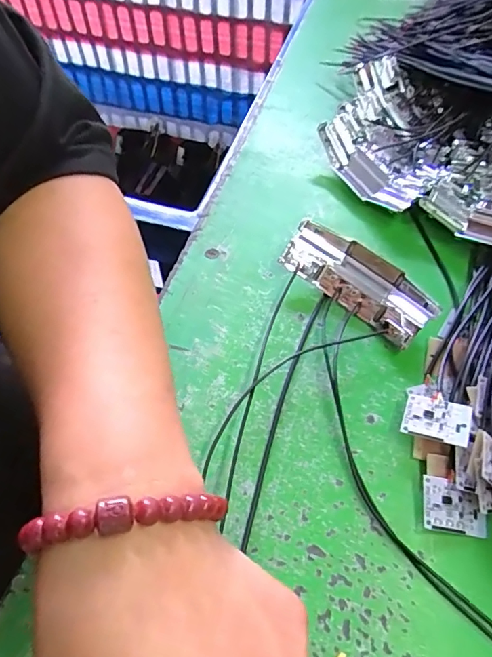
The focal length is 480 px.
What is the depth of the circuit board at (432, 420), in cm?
25.0
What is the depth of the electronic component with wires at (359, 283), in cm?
30.1
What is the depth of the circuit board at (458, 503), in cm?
23.4
